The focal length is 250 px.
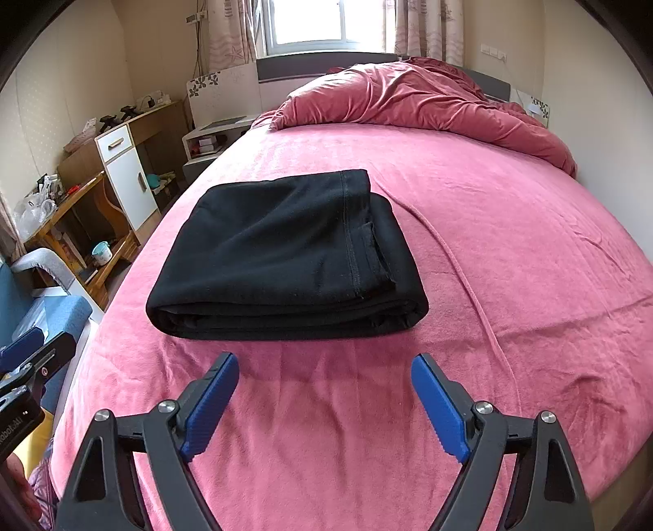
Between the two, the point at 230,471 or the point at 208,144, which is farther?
the point at 208,144

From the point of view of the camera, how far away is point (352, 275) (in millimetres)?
235

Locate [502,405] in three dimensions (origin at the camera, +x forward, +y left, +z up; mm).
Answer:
(203, -192, -126)

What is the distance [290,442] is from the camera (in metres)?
0.202

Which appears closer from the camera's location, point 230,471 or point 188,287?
point 230,471

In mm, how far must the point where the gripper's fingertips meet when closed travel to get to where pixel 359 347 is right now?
143

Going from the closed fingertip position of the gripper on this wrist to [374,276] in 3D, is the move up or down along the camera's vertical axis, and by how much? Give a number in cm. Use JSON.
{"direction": "up", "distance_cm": 4.7}

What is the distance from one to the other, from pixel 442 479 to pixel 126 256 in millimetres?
1602

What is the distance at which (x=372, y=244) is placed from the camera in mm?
259

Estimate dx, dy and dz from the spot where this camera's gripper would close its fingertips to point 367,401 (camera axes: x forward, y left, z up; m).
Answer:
(0.097, -0.040, -0.072)

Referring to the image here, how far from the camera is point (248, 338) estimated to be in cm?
26.9

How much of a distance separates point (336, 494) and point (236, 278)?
223 mm

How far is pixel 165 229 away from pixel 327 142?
22.24 inches

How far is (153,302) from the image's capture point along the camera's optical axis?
0.739 feet

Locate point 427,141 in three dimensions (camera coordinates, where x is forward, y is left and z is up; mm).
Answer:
(780, -385, 550)

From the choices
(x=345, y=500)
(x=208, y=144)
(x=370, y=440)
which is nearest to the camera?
(x=345, y=500)

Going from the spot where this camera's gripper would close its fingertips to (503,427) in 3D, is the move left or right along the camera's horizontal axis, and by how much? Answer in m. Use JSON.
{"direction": "right", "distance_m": 0.059}

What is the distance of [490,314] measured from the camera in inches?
11.11

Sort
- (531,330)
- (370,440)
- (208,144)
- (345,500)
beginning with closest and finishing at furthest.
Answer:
(345,500) < (370,440) < (531,330) < (208,144)

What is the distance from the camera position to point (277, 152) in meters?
0.708

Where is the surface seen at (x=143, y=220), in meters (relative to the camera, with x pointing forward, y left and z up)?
(1.340, 1.202, 0.450)

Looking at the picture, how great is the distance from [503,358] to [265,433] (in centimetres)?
27.3

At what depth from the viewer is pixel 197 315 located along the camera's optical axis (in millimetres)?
254

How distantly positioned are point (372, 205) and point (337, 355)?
19.8 cm

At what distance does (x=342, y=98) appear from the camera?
2.865 feet

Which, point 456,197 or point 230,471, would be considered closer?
point 230,471

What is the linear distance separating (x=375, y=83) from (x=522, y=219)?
926mm
